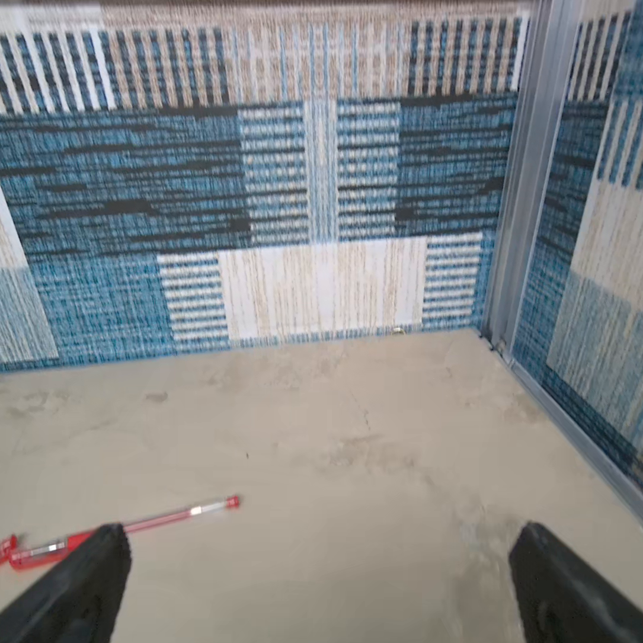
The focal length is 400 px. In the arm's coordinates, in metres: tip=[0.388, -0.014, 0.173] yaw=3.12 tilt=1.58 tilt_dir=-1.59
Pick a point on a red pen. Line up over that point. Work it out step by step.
Red pen: pixel (182, 514)
Spot straight below the gripper: below the picture
Offset right in the picture ~ -0.105 m
Offset up in the picture ~ 0.145 m
Picture right, in the arm's axes = (cos(yaw), sin(yaw)) = (cos(3.12), sin(3.12)) = (-1.000, 0.022)
Picture up, in the arm's axes = (-sin(yaw), cos(yaw)) = (-0.022, -1.000)
Move = offset right * picture right + offset up * picture up = -0.105 * (-1.000, 0.022) + 0.145 * (-0.022, -1.000) = (0.102, -0.147) m
Goal = tip + move = (0.388, -0.014) + (0.102, -0.147) = (0.490, -0.161) m
Distance to move = sqrt(0.102**2 + (-0.147)**2) = 0.179 m
Lined up to begin with (within 0.02 m)? 0.179 >= 0.02, so no
